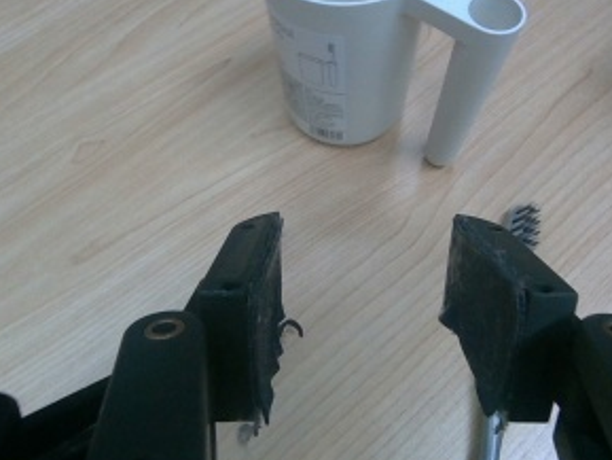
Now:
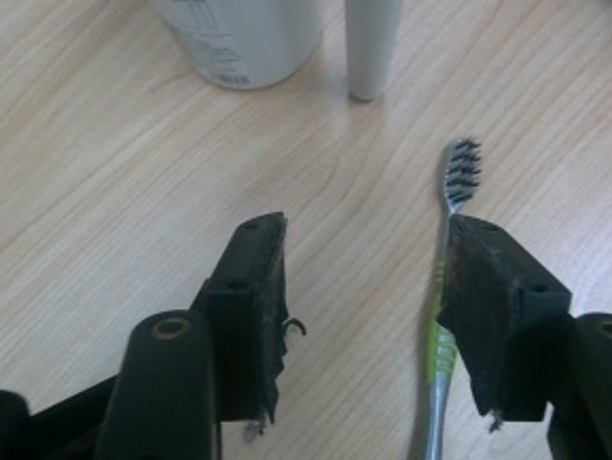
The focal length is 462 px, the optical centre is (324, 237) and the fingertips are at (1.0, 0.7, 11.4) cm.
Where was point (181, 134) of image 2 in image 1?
[274, 174]
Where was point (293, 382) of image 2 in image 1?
[354, 404]
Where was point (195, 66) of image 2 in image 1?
[297, 121]
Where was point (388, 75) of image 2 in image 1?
[458, 149]
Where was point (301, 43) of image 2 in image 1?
[390, 113]
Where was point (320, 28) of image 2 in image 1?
[403, 105]
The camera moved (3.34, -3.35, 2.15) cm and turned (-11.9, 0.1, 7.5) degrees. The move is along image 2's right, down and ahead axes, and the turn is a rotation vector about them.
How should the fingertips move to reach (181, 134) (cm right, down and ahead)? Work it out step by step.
Match in image 1: (274, 174)
Lens distortion: small
Corrected for the turn = (274, 174) rotated by (11.9, -0.1, -7.5) degrees = (256, 80)
Shift in x = 256 - 181 = 75 px
Pixels from centre = 256 - 324 = -68 px
Depth = (focal length * move right - pixels from centre * move ahead) / shift = (462 * 3.34 - (-68) * 2.15) / 75 = (1543.08 - (-146.2)) / 75 = 1689.28 / 75 = 22.5 cm
Right of the camera = (x - centre x) * depth / focal length = (181 - 324) * 22.5 / 462 = -7.0 cm
Down from the camera = (y - centre y) * depth / focal length = (134 - 237) * 22.5 / 462 = -5.0 cm
Offset = (right, down, depth) - fingertips = (-7.0, -5.0, 22.5) - (1.0, 0.7, 11.4) = (-8.0, -5.7, 11.1) cm
If I closed now, would that point be between the fingertips? no
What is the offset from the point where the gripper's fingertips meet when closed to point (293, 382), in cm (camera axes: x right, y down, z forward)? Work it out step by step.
Match in image 1: (354, 404)
Lens distortion: small
Corrected for the turn = (354, 404) rotated by (11.9, -0.1, -7.5) degrees = (366, 297)
Shift in y = 297 - 382 = -85 px
Pixels from centre = 297 - 237 = 60 px
Depth = (focal length * move down - pixels from centre * move ahead) / shift = (462 * (-3.35) - 60 * 2.15) / (-85) = (-1547.7 - 129) / (-85) = -1676.7 / (-85) = 19.7 cm
Right of the camera = (x - centre x) * depth / focal length = (293 - 324) * 19.7 / 462 = -1.3 cm
Down from the camera = (y - centre y) * depth / focal length = (382 - 237) * 19.7 / 462 = 6.2 cm
Offset = (right, down, depth) - fingertips = (-1.3, 6.2, 19.7) - (1.0, 0.7, 11.4) = (-2.3, 5.5, 8.3) cm
If I closed now, would that point be between the fingertips? no
